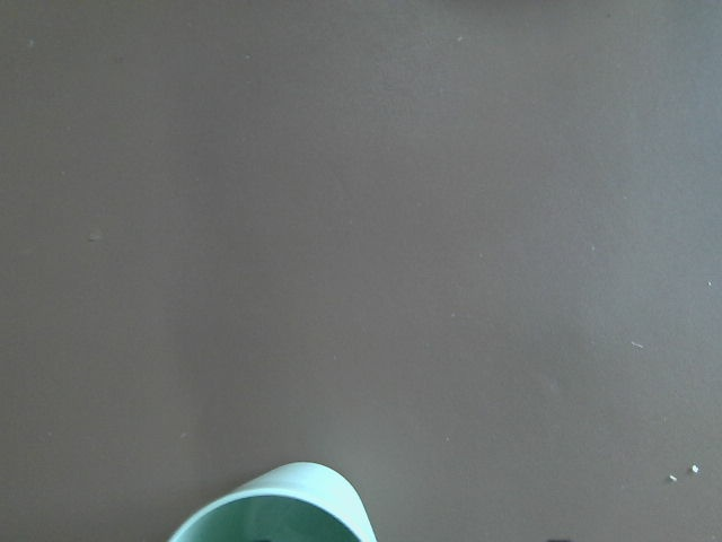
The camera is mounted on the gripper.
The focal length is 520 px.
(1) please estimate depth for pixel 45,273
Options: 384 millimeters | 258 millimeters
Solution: 258 millimeters
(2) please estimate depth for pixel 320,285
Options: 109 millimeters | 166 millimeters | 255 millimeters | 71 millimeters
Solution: 255 millimeters
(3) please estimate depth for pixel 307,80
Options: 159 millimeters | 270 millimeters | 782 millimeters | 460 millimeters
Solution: 270 millimeters
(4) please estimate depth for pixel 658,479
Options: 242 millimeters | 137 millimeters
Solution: 242 millimeters
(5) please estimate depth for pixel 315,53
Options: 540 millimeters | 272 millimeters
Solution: 272 millimeters
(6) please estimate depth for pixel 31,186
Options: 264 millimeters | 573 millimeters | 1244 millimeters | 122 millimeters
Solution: 264 millimeters
